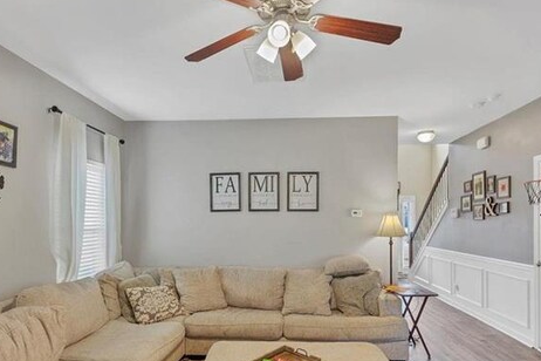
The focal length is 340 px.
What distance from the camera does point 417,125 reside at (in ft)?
15.7

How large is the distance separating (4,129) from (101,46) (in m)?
0.97

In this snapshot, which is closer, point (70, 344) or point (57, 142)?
point (70, 344)

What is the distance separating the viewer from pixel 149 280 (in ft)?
11.8

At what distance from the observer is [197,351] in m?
3.21

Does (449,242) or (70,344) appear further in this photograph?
(449,242)

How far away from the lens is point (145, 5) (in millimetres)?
2106

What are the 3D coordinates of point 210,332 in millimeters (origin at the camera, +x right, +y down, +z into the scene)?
(-578, 1456, 3191)

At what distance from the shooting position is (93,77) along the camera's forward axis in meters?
3.17

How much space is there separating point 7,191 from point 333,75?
2.80m

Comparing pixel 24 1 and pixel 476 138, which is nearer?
pixel 24 1

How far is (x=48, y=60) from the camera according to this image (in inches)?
112

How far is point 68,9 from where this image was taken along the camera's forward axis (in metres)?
2.16

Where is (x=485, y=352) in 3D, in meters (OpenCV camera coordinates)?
(2.25, 1.80, 3.52)

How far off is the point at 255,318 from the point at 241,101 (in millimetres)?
2273

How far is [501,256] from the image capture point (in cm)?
431

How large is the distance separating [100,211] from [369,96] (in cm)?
326

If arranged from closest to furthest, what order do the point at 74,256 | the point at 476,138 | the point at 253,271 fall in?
the point at 74,256
the point at 253,271
the point at 476,138

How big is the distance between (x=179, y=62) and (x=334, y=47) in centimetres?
123

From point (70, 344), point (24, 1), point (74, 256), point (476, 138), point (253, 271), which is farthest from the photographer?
point (476, 138)

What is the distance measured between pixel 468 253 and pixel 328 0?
4446 mm

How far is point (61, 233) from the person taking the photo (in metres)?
3.06

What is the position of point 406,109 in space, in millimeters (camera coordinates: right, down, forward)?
(1592, -816, 4123)
